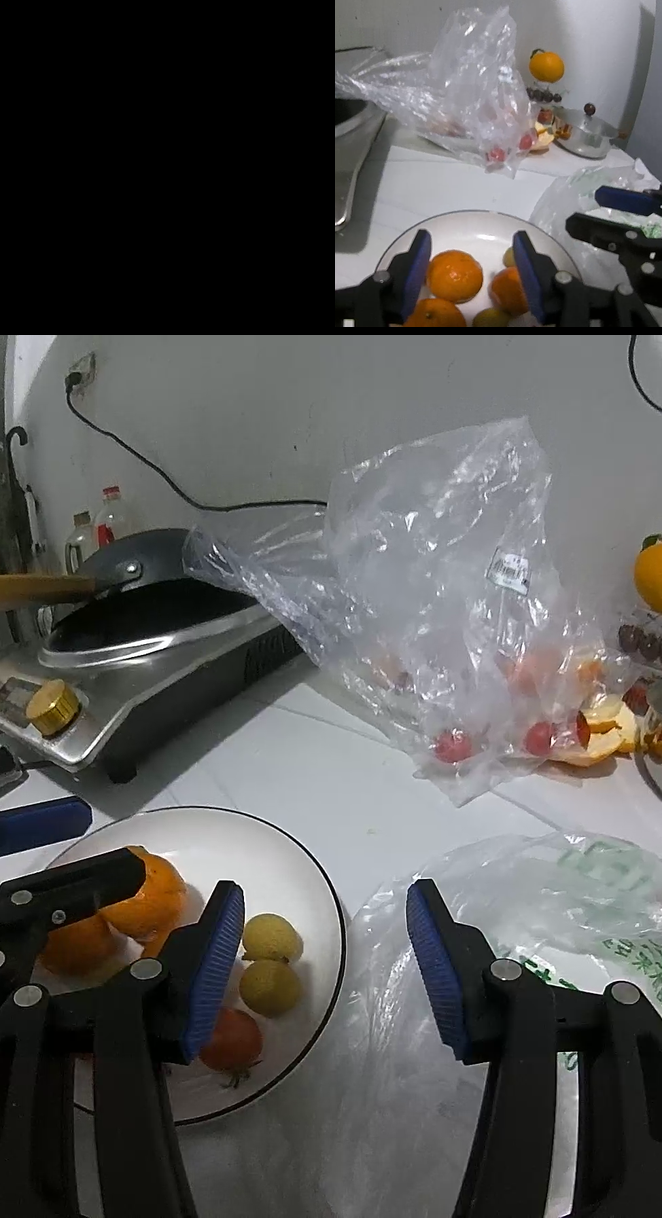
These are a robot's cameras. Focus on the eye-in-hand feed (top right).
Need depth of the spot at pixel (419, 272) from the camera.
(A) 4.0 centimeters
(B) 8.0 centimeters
B

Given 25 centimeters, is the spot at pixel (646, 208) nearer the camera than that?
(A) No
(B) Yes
B

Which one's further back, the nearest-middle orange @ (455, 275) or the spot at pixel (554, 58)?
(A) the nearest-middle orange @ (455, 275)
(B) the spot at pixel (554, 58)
B

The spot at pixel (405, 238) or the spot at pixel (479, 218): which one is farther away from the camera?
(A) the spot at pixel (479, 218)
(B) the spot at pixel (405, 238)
A

